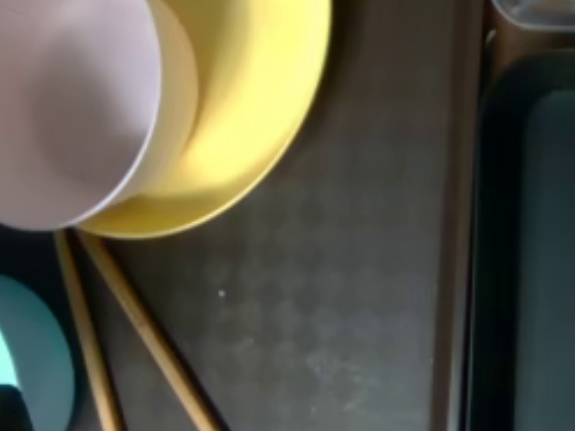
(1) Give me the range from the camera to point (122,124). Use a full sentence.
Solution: The z-distance from the camera to point (122,124) is 35.5 centimetres.
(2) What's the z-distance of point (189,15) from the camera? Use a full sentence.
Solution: The camera sees point (189,15) at a depth of 34.0 centimetres.
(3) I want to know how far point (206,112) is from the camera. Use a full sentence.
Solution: From the viewpoint of this photo, point (206,112) is 33.8 centimetres away.
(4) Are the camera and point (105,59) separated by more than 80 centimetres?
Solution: no
